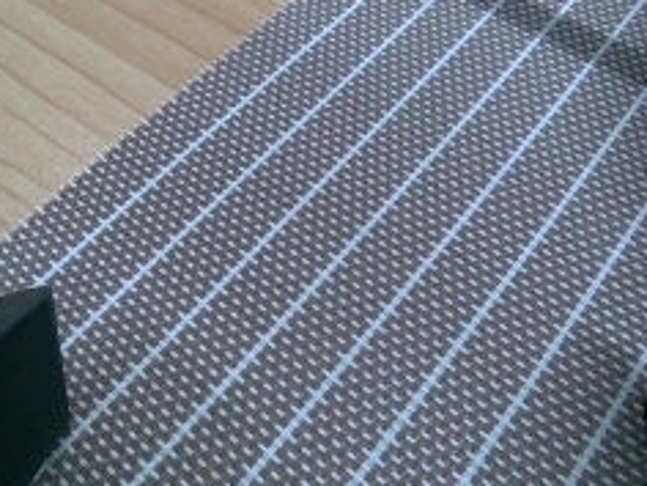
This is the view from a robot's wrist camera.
[request] What distance is the point at 250,89 from the camera at? Tell me briefly.
[reply] It's roughly 12.8 cm from the lens.
[request] depth from camera for the point at 182,113
Tell me briefly.
[reply] About 12.4 cm.
[request] Relative to the camera, is the point at 250,75 nearer than the point at 519,435? Return a boolean.
[reply] False
[request] how far away is the point at 31,330 from the camera in this shot
Tell me briefly.
[reply] Around 7.3 cm.
[request] camera to the point at 143,363 distance pls
Tell me briefly.
[reply] Approximately 9.7 cm.
